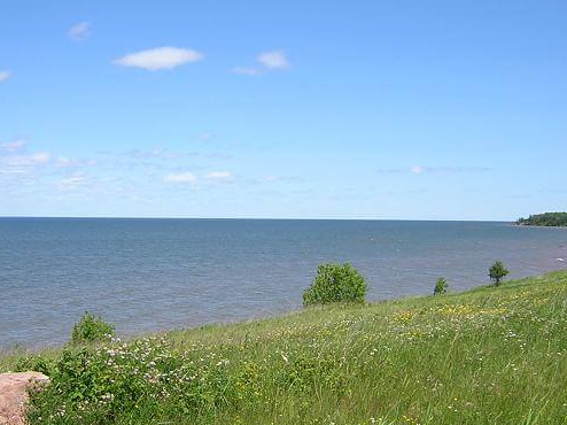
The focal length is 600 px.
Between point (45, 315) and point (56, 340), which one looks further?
point (45, 315)

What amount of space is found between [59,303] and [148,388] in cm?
4202

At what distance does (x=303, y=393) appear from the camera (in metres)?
6.56

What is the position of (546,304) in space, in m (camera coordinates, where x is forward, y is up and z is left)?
(13.41, -2.07, -5.89)

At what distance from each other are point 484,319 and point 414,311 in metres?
7.70

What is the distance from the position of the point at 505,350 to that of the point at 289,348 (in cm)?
346

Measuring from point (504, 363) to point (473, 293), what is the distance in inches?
1045

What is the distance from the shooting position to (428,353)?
8.38 m

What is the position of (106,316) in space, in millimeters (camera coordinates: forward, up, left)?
(39075, -6813, 11600)

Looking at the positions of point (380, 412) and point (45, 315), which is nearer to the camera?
point (380, 412)

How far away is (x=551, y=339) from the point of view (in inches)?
360

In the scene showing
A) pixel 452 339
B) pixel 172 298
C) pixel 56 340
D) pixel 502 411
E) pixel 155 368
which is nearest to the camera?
pixel 502 411

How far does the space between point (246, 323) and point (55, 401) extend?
2188 centimetres

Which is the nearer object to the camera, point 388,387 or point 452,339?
point 388,387

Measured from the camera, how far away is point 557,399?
5959 mm

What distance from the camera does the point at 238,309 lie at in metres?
42.3

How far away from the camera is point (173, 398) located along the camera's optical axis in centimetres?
627

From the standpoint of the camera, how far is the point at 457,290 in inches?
2133

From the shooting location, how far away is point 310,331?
15244 mm

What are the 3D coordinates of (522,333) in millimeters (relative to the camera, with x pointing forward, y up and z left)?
(9693, -1966, -3876)

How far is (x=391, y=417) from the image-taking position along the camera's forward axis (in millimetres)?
5584

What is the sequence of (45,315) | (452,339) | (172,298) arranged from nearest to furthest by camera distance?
(452,339) → (45,315) → (172,298)

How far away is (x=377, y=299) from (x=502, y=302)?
29.1 m
